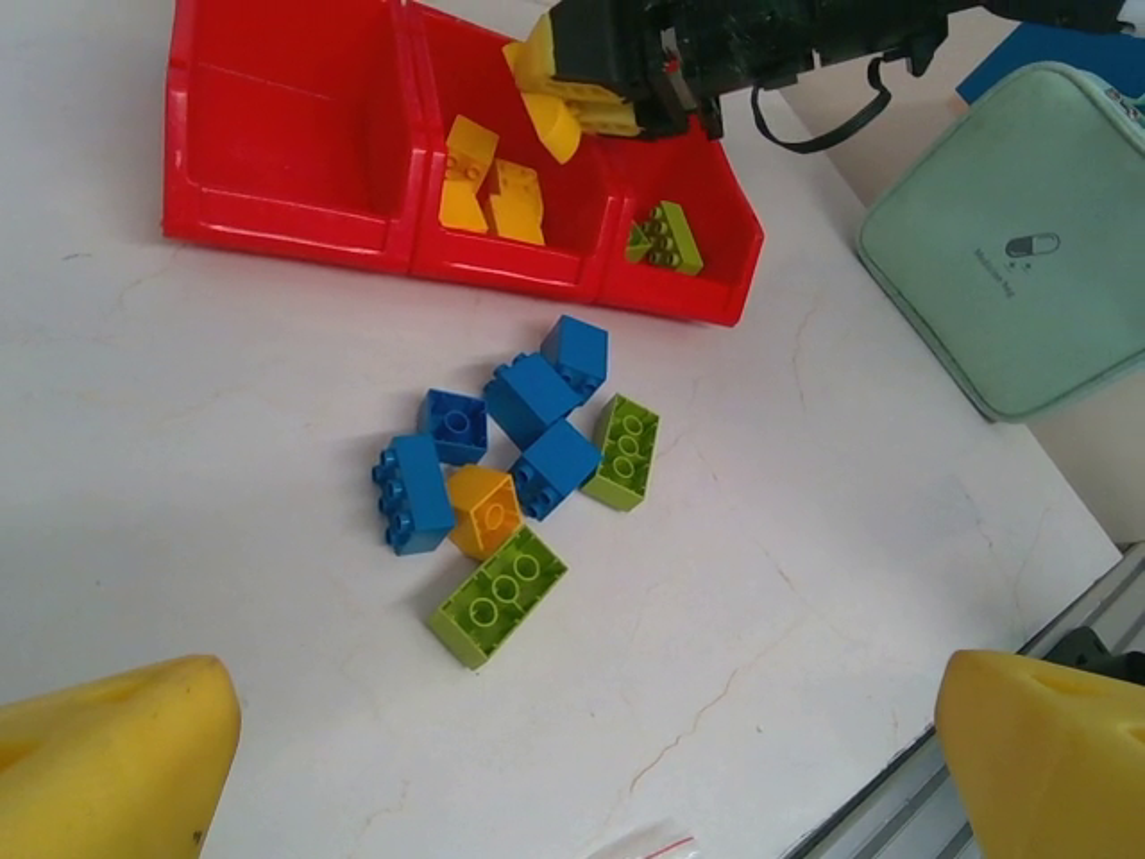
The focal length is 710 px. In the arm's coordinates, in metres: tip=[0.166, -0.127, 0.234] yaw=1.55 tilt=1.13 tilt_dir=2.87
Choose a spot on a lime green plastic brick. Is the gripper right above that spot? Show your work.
Lime green plastic brick: at (474, 621)
Where the gripper would land: (302, 843)
Gap right in the picture ≈ 0.052 m
Gap up in the picture ≈ 0.085 m
Picture right, in the arm's axes = (cos(yaw), sin(yaw)) = (cos(1.55), sin(1.55)) = (0.021, 1.000)
Picture up, in the arm's axes = (-sin(yaw), cos(yaw)) = (-1.000, 0.021)
Move = gap right · picture right + gap up · picture up = 0.052 · (0.021, 1.000) + 0.085 · (-1.000, 0.021) = (-0.084, 0.054) m
New position = tip + move = (0.166, -0.127) + (-0.084, 0.054) = (0.082, -0.073) m
Distance to move = √((-0.084)² + 0.054²) = 0.100 m
Lined up (within 0.02 m)? 0.100 ≥ 0.02, so no
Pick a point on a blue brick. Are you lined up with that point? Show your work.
Blue brick: at (407, 473)
Where the gripper would land: (302, 843)
Gap right in the picture ≈ 0.011 m
Gap up in the picture ≈ 0.144 m
Picture right, in the arm's axes = (cos(yaw), sin(yaw)) = (cos(1.55), sin(1.55)) = (0.021, 1.000)
Picture up, in the arm's axes = (-sin(yaw), cos(yaw)) = (-1.000, 0.021)
Move = gap right · picture right + gap up · picture up = 0.011 · (0.021, 1.000) + 0.144 · (-1.000, 0.021) = (-0.144, 0.014) m
New position = tip + move = (0.166, -0.127) + (-0.144, 0.014) = (0.022, -0.113) m
Distance to move = √((-0.144)² + 0.014²) = 0.145 m
Lined up (within 0.02 m)? 0.145 ≥ 0.02, so no
